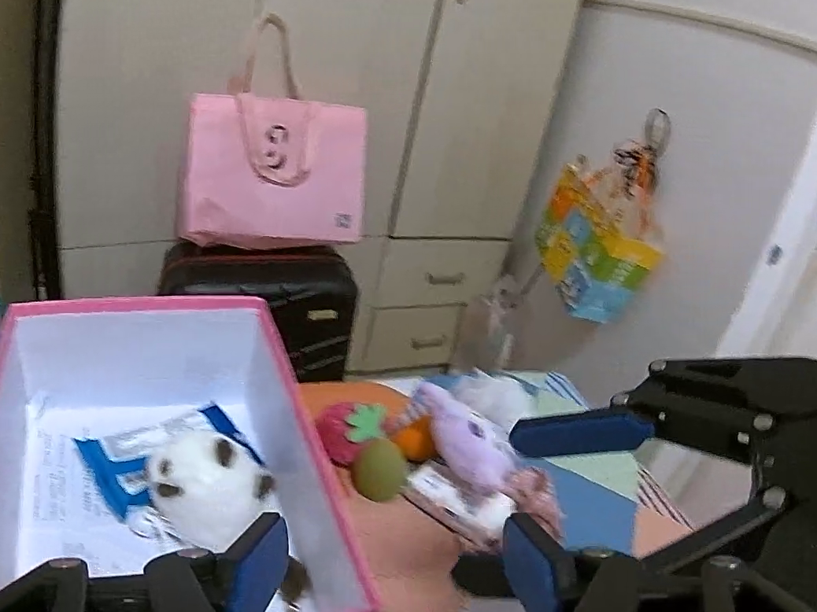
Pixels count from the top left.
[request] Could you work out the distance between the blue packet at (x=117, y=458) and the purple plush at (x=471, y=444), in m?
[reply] 0.267m
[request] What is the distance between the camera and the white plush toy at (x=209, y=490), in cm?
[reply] 34.7cm
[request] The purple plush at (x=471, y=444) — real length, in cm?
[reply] 10.3cm
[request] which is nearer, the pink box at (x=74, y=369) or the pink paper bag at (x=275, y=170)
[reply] the pink box
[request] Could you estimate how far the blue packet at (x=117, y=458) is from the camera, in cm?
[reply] 40.2cm
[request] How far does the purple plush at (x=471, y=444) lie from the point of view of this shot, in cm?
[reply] 44.0cm
